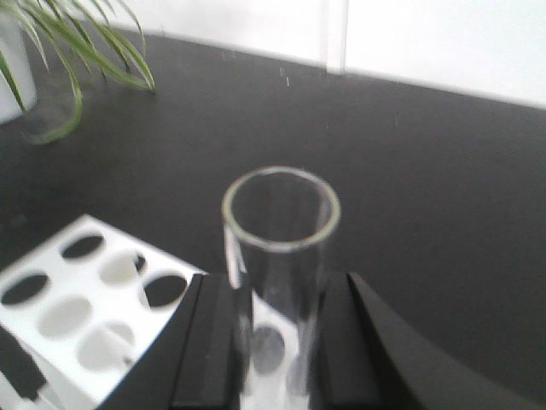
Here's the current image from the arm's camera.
Would you say the white rack located at [69, 295] lies more than 30 cm from where the camera is? Format: JSON Answer: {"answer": false}
Depth of the point at [476, 172] from the viewer, in cm? A rough figure will do. Format: JSON Answer: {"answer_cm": 44}
What distance separates the white rack located at [69, 295] from the point at [19, 350], in cm? A rough figure will do. Format: JSON Answer: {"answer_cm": 13}
For this image, determine the depth of the point at [19, 350]. (in cm) A rough figure will do. Format: JSON Answer: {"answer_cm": 29}
Depth reading at the point at [336, 74], in cm? A rough figure will do. Format: JSON Answer: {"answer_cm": 67}
How far is the point at [90, 285] from where the picture was taken, in cm? A rough figure will do. Format: JSON Answer: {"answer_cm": 22}
Find the distance between the point at [145, 329] and the point at [336, 74]. (in cm) A rough figure will do. Format: JSON Answer: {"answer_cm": 56}
Taking depth into account, what's the distance between the point at [476, 172] and the point at [348, 168], in cm? A rough figure will do. Format: JSON Answer: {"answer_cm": 13}
